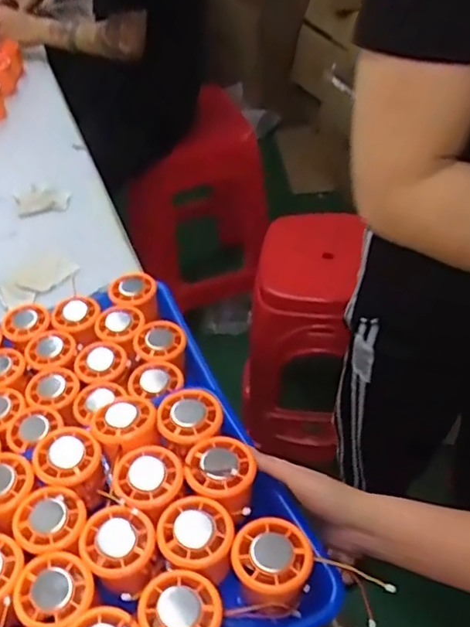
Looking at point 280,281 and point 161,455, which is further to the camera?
point 280,281

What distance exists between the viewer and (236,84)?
245.8cm

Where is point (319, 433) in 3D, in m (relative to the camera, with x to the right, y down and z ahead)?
(0.186, 0.266, 1.330)

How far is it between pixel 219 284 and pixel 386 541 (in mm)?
1305

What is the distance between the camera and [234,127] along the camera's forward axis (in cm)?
148.7

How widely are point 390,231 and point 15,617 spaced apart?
0.439 metres

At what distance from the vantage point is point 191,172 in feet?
5.077

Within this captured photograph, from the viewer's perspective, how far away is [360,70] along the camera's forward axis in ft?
1.802

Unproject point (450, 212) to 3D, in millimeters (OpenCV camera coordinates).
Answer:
(172, -78, 526)

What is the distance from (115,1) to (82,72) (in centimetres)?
24.1

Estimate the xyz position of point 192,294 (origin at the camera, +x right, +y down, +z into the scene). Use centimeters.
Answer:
(-12.4, -4.7, 174.3)

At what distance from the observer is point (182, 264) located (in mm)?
1743

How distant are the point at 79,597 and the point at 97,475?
0.108 meters

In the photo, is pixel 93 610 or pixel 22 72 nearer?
pixel 93 610

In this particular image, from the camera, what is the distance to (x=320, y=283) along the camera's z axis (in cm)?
125.7

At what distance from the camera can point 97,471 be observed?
483mm

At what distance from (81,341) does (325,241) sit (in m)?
0.699

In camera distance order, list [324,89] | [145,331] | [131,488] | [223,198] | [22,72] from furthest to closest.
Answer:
[324,89] > [223,198] > [22,72] > [145,331] > [131,488]

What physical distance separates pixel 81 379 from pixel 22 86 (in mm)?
853

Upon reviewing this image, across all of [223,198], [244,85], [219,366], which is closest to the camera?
[223,198]

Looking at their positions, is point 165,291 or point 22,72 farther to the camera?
point 22,72

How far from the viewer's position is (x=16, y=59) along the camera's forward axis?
4.074 feet

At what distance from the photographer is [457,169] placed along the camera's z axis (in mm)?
519
